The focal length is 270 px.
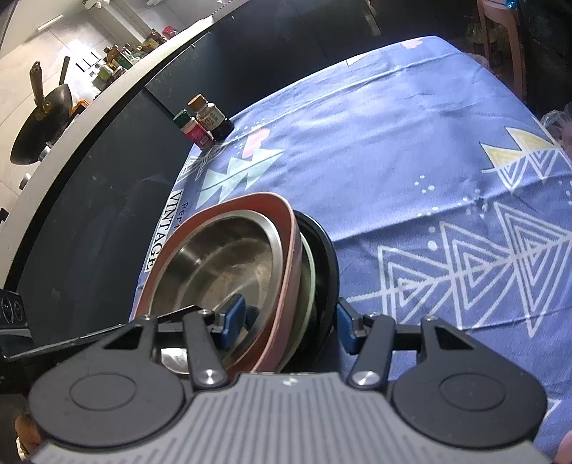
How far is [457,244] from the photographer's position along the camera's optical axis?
0.167 m

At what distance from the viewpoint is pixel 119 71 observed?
0.863m

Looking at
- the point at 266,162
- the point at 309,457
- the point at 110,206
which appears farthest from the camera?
the point at 110,206

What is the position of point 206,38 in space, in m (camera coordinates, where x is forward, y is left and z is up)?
(0.906, 0.371, 0.903)

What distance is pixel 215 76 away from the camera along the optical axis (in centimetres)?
92.6

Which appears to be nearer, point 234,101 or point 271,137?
point 271,137

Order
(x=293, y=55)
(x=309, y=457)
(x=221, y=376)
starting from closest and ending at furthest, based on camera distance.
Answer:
(x=309, y=457)
(x=221, y=376)
(x=293, y=55)

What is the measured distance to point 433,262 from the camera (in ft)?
0.566

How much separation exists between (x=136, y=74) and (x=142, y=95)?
0.073m

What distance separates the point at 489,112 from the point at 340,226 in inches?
8.24

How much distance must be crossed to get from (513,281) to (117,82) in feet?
2.704

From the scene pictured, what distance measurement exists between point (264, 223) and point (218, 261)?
0.059m

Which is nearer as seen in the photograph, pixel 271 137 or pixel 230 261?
pixel 230 261

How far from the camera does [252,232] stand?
17.0 centimetres

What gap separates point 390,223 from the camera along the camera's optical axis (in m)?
0.208

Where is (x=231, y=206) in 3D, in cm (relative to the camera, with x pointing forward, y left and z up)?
(18.2, 3.9, 2.2)

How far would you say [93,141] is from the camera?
0.453 metres

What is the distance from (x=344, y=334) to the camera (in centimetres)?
10.5

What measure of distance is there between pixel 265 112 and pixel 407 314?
419 mm

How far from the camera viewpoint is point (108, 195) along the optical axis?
0.485 meters

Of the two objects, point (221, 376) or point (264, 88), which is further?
point (264, 88)

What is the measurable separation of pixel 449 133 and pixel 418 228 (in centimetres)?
11.7

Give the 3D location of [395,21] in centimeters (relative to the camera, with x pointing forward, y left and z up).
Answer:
(92.2, -54.0, 109.6)
